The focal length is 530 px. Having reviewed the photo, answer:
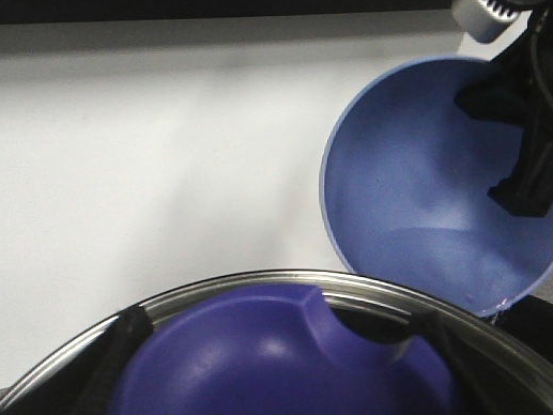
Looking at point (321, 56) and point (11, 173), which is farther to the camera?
point (321, 56)

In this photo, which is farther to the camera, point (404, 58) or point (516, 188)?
point (404, 58)

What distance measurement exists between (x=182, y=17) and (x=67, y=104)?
0.110 m

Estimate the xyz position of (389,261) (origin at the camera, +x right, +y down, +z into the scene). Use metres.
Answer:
(0.068, 0.032, 0.318)

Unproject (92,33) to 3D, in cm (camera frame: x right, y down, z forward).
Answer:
(-12.6, -11.9, 36.3)

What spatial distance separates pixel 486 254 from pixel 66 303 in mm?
331

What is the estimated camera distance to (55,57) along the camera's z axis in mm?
361

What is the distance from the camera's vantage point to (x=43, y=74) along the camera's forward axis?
0.362m

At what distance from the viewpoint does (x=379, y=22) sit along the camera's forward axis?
44.8 cm

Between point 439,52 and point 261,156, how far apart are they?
192 mm

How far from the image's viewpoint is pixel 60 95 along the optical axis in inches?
14.65

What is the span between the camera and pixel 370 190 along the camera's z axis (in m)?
0.327

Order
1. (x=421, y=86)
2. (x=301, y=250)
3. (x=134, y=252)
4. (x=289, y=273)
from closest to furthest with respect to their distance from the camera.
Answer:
(x=289, y=273), (x=421, y=86), (x=134, y=252), (x=301, y=250)

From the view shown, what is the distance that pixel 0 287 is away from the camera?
0.417 m

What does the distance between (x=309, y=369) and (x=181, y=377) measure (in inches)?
0.94

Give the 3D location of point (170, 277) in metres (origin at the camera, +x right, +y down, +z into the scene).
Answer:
(-0.095, 0.063, 0.476)

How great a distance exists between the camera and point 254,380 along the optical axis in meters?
0.101

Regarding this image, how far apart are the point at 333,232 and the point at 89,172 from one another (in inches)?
8.28

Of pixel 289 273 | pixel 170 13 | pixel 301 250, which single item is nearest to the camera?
pixel 289 273

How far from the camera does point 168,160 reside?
16.77 inches

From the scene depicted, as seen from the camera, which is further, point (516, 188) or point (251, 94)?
point (251, 94)

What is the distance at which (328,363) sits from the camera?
3.95 inches

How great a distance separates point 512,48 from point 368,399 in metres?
0.238
